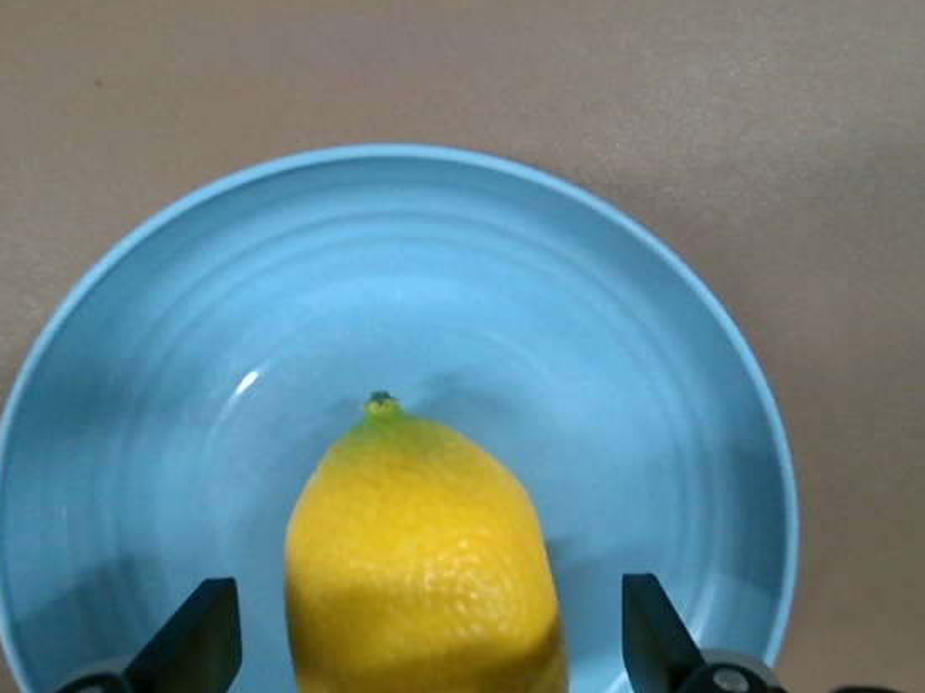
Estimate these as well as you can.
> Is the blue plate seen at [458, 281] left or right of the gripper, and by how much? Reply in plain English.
7 mm to the right, roughly.
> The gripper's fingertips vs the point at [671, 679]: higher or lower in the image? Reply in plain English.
The gripper's fingertips are higher in the image.
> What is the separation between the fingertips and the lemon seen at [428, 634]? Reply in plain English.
About 46 mm straight-line.
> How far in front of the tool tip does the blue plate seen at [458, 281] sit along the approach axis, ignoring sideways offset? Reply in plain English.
9 mm from the fingertips.
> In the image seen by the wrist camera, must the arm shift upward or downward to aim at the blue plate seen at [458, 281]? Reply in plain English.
Up in the wrist-cam view.
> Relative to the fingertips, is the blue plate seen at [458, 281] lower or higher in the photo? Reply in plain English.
In the photo, the blue plate seen at [458, 281] appears higher than the fingertips.
